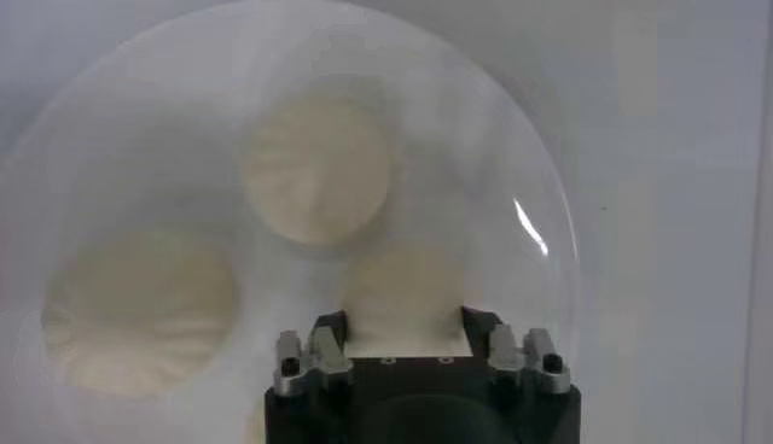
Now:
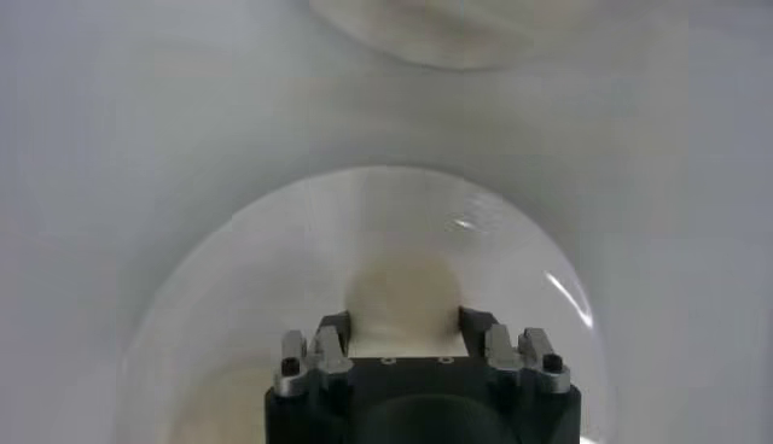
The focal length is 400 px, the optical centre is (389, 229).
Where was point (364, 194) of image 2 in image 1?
[293, 35]
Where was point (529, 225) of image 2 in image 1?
[492, 87]
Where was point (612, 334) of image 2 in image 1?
[588, 234]
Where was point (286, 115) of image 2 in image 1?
out of view
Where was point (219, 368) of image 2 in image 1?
[117, 241]
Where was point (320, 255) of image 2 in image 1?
[243, 111]
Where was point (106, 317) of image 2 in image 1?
out of view
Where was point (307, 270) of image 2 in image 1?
[227, 130]
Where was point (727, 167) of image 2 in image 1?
[716, 57]
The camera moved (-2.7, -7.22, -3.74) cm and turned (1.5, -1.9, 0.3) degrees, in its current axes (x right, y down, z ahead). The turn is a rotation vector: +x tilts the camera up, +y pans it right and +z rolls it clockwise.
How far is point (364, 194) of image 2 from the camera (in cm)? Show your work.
Match in image 1: (293, 35)
Lens distortion: small
With the camera's turn undone = (293, 35) rotated by (-1.5, 1.9, -0.3) degrees = (307, 50)
Shift in y = 50 - 194 = -144 px
Pixels from centre = 50 - 229 = -179 px
Depth = (focal length · move down - pixels from centre · move ahead) / shift = (400 · (-7.22) - (-179) · (-3.74)) / (-144) = (-2888 - 669.46) / (-144) = -3557.46 / (-144) = 24.7 cm
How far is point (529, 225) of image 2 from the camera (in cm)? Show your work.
Match in image 1: (492, 87)
Lens distortion: small
With the camera's turn undone = (492, 87) rotated by (-1.5, 1.9, -0.3) degrees = (505, 97)
Shift in y = 97 - 225 = -128 px
Pixels from centre = 97 - 229 = -132 px
Depth = (focal length · move down - pixels from centre · move ahead) / shift = (400 · (-7.22) - (-132) · (-3.74)) / (-128) = (-2888 - 493.68) / (-128) = -3381.68 / (-128) = 26.4 cm
